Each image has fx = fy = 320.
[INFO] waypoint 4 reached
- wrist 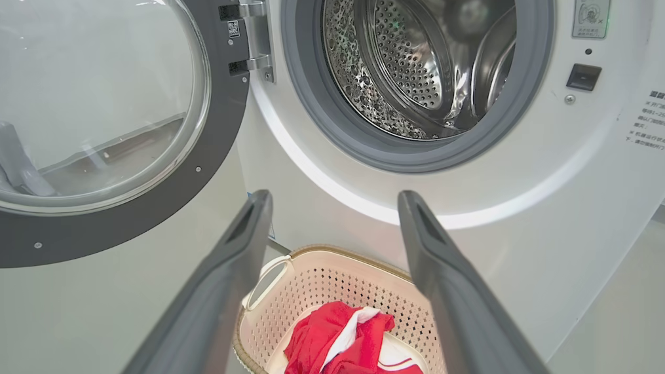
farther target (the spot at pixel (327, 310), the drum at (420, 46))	The drum at (420, 46).
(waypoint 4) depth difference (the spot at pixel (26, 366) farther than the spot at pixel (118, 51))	196 millimetres.
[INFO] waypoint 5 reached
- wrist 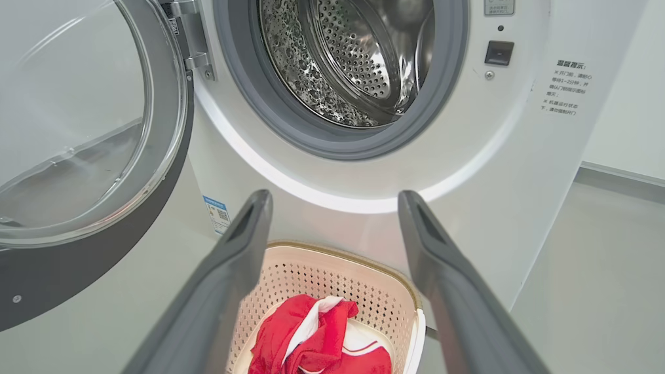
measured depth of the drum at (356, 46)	670 millimetres.
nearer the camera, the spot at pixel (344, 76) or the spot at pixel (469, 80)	The spot at pixel (469, 80).
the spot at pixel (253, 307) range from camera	506 millimetres.
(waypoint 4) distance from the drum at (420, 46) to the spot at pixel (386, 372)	580 millimetres.
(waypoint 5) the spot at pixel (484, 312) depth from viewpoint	66 millimetres.
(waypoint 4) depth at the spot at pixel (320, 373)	368 millimetres.
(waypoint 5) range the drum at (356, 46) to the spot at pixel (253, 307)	542 millimetres.
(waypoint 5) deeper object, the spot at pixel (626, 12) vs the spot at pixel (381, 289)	The spot at pixel (381, 289).
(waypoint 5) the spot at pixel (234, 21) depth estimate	393 millimetres.
